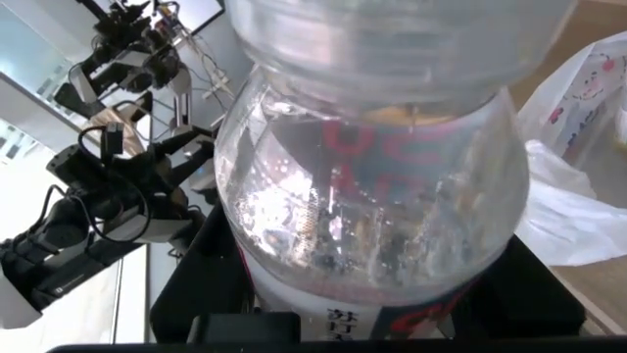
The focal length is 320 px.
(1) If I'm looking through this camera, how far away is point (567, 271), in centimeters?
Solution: I'd estimate 38.2 cm.
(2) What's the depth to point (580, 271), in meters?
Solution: About 0.376 m.
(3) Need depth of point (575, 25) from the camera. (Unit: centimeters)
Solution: Close to 58.5 cm.
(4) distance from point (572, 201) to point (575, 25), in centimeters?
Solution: My estimate is 45.7 cm.
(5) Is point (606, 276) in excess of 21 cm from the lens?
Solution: Yes
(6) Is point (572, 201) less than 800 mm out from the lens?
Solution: Yes
